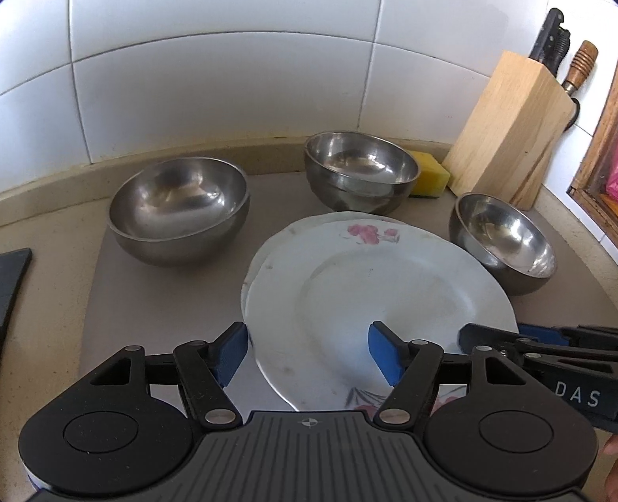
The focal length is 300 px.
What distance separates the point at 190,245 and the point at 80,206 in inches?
8.48

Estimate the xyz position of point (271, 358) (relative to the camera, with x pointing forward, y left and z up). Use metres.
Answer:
(0.135, 0.018, -0.052)

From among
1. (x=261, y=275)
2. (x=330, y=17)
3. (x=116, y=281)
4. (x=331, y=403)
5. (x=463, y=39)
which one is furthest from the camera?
(x=463, y=39)

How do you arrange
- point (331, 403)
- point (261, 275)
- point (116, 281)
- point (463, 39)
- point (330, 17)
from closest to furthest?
point (331, 403) < point (261, 275) < point (116, 281) < point (330, 17) < point (463, 39)

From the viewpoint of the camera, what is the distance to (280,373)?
0.425ft

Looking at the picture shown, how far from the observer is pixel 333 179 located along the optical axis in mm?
238

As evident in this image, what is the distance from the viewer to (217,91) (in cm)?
26.5

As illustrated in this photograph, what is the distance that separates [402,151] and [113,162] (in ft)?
1.049

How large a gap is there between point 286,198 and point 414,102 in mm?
220

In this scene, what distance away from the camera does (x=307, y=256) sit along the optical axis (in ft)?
0.628

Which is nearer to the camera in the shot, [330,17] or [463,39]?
[330,17]

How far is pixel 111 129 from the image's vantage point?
0.249 meters

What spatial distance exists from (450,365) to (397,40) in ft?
1.137

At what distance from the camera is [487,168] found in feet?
0.990

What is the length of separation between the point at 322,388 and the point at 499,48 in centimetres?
48.7

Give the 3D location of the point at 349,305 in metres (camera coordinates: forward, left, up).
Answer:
(0.173, -0.024, -0.033)

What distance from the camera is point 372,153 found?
0.967 ft

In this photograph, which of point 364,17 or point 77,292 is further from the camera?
point 364,17

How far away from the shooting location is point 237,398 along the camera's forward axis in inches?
6.07

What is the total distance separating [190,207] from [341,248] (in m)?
0.134

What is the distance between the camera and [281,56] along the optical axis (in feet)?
0.844

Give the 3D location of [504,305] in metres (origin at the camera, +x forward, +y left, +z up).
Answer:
(0.163, -0.131, -0.036)
